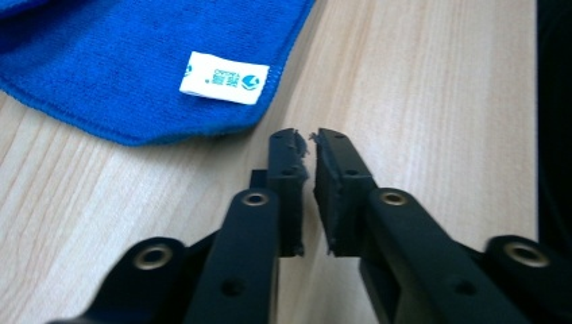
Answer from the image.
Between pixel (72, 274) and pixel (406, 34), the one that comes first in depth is pixel (72, 274).
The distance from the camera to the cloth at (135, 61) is 14.1 cm.
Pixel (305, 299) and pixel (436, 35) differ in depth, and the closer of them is pixel (305, 299).
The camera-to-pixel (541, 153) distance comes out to 13.0 cm.
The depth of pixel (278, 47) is 14.5 cm.
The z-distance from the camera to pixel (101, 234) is 11.4 cm.
